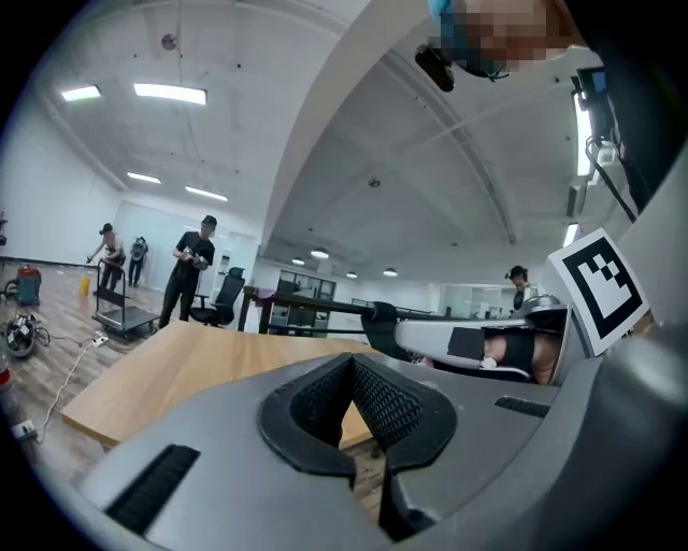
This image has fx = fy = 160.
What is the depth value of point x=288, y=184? 5.7ft
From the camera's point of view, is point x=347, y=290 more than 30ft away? no
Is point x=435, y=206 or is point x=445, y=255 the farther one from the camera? point x=445, y=255
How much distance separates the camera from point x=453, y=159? 6.7ft
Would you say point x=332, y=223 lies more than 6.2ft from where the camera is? yes
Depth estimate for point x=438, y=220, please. 12.0ft
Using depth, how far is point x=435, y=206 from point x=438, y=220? 1.8ft
